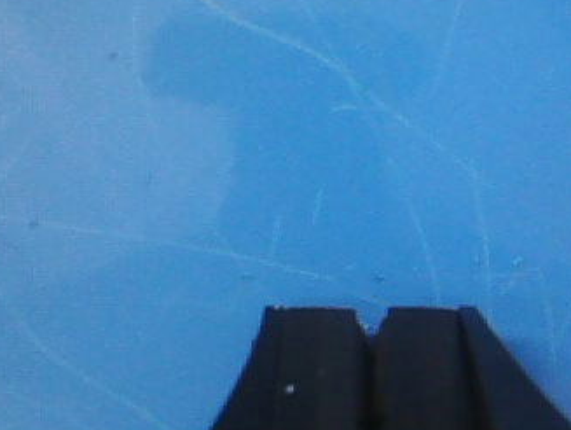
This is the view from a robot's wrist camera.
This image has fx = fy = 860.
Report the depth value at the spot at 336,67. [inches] 4.9
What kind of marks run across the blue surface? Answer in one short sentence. Thin, pale scratch-like lines run across it.
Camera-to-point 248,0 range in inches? 5.0
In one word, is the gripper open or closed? Closed
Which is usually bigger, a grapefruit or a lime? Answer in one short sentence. A grapefruit is usually bigger than a lime.
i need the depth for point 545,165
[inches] 5.0
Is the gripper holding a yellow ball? No, there's no ball.
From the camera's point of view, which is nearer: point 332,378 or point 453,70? point 332,378
